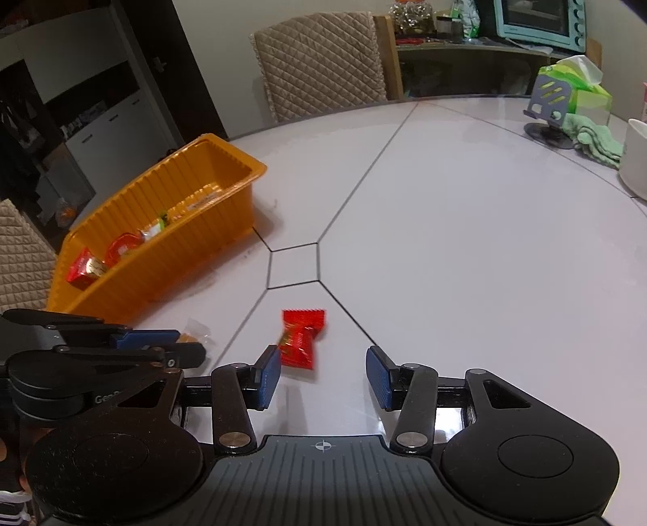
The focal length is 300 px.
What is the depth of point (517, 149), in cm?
31.2
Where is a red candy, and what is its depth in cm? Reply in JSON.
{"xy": [302, 325], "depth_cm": 20.6}
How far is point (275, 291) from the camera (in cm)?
25.1
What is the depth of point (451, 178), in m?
0.30
